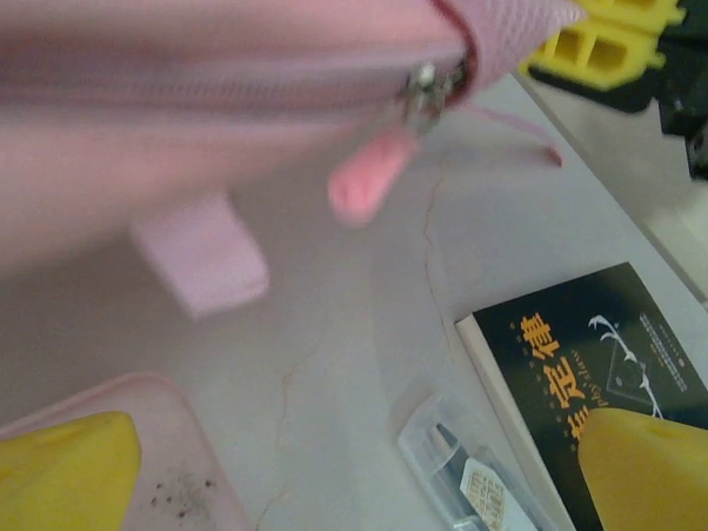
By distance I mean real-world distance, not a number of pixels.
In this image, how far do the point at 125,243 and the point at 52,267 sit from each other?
1.16 inches

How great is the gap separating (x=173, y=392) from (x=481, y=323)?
169 millimetres

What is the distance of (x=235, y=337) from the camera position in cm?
20.5

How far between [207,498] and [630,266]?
0.372 m

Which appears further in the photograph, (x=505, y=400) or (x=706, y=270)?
(x=706, y=270)

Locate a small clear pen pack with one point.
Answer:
(480,486)

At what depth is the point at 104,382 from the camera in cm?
17.1

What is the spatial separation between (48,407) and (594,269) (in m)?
0.385

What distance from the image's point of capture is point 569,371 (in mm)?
285

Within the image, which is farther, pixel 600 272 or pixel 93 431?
pixel 600 272

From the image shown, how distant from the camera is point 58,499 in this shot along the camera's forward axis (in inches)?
2.75

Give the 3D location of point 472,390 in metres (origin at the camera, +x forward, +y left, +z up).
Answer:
(0.259, -0.066, -0.070)

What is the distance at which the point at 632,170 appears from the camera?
0.502 metres

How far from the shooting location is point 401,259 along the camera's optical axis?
10.96 inches

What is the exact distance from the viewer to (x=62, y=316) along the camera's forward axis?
17.5cm

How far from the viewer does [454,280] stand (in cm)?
29.3

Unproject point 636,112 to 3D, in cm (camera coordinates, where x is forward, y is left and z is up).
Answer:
(14.7, -9.1, 4.9)

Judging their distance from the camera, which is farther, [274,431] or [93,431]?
[274,431]

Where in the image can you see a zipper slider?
[427,86]
